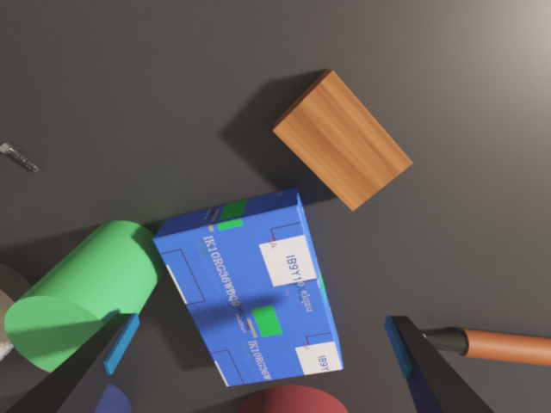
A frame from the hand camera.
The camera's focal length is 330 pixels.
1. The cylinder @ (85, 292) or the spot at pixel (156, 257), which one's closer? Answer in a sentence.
Comparing how far the spot at pixel (156, 257) and the cylinder @ (85, 292) are from the camera, the nearer is the cylinder @ (85, 292).
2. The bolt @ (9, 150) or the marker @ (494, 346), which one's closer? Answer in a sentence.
Comparing how far the marker @ (494, 346) and the bolt @ (9, 150) are from the camera, the nearer is the bolt.
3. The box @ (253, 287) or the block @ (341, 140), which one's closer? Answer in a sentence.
Comparing how far the block @ (341, 140) and the box @ (253, 287) are from the camera, the nearer is the block.
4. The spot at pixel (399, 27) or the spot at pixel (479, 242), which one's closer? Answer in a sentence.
Comparing how far the spot at pixel (479, 242) and the spot at pixel (399, 27) are from the camera, the nearer is the spot at pixel (399, 27).
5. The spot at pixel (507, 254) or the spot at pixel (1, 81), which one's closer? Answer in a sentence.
Comparing how far the spot at pixel (1, 81) and the spot at pixel (507, 254) are from the camera, the nearer is the spot at pixel (1, 81).
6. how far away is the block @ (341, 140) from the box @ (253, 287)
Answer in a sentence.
The estimated distance from the block @ (341, 140) to the box @ (253, 287) is 8.7 cm.
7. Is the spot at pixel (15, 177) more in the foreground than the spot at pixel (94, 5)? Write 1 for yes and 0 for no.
0
